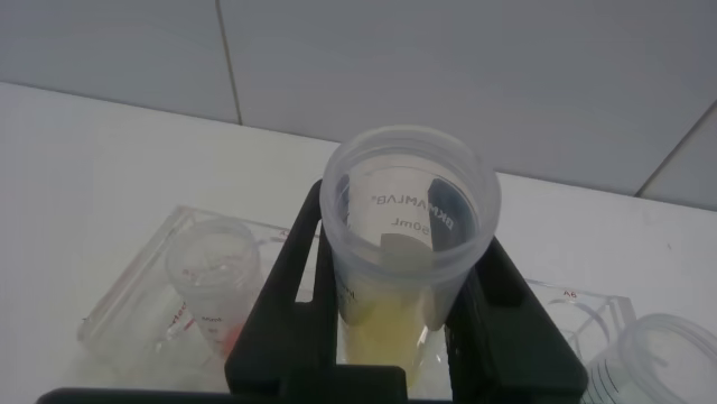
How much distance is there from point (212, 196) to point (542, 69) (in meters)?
0.293

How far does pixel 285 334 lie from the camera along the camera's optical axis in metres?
0.071

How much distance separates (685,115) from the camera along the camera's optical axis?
281 mm

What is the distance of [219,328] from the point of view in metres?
0.133

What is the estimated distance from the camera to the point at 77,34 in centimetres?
35.7

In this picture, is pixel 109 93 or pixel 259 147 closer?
pixel 259 147

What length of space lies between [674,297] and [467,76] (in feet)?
0.744

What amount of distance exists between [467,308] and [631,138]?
0.314 meters

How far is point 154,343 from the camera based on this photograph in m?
0.226

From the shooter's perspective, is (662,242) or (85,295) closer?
(85,295)

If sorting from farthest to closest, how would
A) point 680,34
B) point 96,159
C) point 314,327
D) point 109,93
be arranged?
point 109,93, point 96,159, point 680,34, point 314,327

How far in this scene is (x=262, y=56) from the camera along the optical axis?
1.081ft

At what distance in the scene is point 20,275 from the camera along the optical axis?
0.851 feet

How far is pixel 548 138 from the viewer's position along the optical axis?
320mm

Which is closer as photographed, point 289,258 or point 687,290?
point 289,258

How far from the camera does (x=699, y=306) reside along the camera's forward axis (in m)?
0.259

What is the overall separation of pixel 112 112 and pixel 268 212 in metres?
0.249

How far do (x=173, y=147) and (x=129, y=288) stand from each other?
0.166 metres

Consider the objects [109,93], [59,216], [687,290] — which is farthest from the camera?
[109,93]

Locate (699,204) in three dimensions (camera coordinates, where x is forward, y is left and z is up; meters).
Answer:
(0.330, -0.315, 0.001)

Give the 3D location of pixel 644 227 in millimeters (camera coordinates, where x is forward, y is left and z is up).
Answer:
(313, -251, -18)

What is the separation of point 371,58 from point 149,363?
274 millimetres

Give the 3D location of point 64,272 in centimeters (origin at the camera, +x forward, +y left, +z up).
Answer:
(26.2, 21.2, -4.8)
